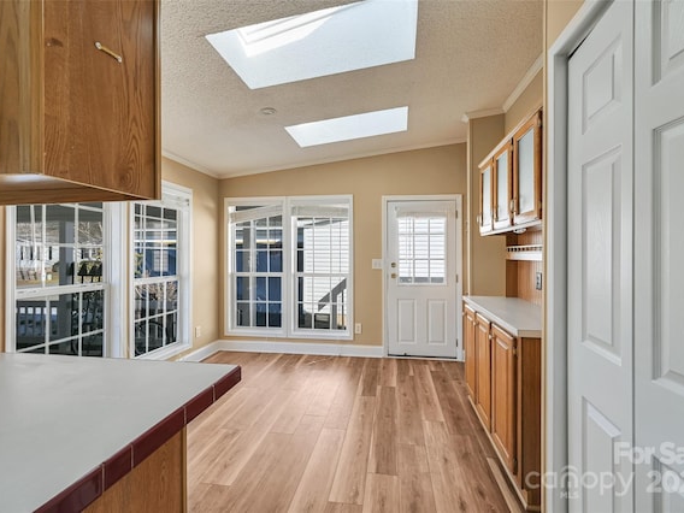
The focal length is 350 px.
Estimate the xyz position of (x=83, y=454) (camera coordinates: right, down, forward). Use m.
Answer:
(-0.45, 0.35, 0.63)

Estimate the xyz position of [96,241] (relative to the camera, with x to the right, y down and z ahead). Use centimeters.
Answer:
(-205, -13, 301)

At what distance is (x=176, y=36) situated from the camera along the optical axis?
1.93 meters

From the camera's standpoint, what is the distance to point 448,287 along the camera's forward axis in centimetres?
428

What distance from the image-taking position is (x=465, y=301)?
9.77 feet

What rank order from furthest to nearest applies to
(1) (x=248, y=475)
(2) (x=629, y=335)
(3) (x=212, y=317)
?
(3) (x=212, y=317) > (1) (x=248, y=475) > (2) (x=629, y=335)

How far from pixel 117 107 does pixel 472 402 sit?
2913mm

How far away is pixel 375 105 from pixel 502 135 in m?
1.42

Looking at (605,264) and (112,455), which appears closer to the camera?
(112,455)

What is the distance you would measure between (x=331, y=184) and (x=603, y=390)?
12.7 ft

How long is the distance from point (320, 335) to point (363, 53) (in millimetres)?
3319

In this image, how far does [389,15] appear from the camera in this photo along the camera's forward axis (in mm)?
2157

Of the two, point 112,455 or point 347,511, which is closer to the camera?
point 112,455

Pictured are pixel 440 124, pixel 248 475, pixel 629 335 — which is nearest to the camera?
pixel 629 335

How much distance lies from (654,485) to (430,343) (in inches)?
137

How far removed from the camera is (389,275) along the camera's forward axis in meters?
4.41

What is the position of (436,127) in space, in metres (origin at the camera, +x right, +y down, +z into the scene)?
(1.04, -1.42, 3.81)

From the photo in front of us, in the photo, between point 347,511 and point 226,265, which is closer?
point 347,511

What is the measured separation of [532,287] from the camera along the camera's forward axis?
9.30 ft

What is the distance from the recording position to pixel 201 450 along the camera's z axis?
2361 mm

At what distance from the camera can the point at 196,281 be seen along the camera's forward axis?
14.2 feet

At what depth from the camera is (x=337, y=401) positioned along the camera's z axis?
3126 mm

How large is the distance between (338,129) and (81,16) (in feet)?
11.0
